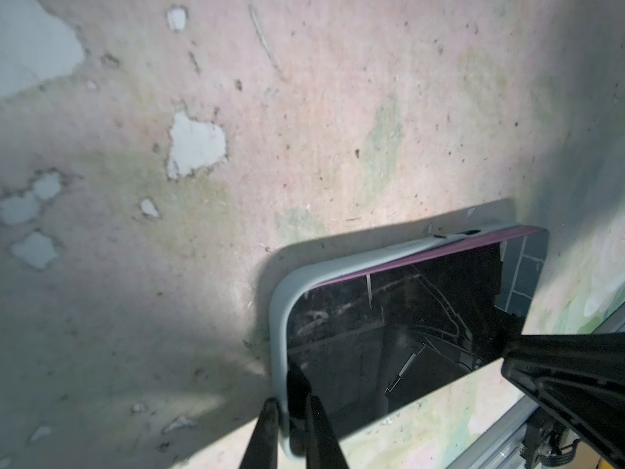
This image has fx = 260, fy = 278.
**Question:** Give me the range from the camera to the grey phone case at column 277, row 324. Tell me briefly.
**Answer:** 8.1 cm or so.

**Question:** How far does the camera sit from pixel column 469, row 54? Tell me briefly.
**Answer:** 11.4 cm, roughly.

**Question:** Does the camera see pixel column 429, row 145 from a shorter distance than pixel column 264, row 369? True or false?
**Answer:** false

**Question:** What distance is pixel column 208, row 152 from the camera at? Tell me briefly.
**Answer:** About 6.8 cm.

